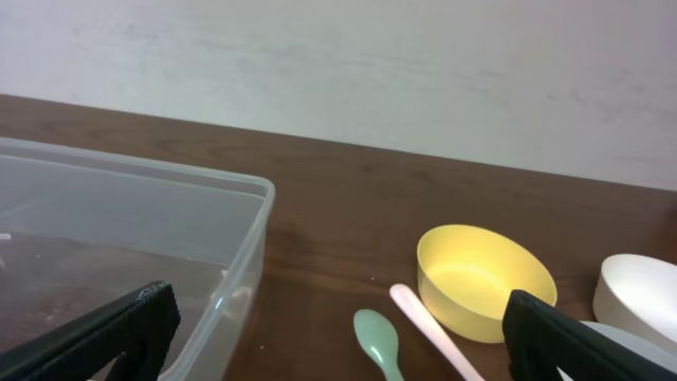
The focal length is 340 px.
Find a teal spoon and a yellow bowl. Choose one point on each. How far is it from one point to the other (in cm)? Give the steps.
Teal spoon: pixel (374, 329), depth ≈ 28.3 cm
Yellow bowl: pixel (476, 266), depth ≈ 35.5 cm
Difference across the image ≈ 11.9 cm
Depth difference = 35.5 - 28.3 = 7.2 cm
Distance = sqrt(difference across the image^2 + depth difference^2) = sqrt(11.9^2 + 7.2^2) = 13.9 cm
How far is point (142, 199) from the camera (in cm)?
31.3
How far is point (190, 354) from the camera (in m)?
0.152
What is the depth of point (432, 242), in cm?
33.7
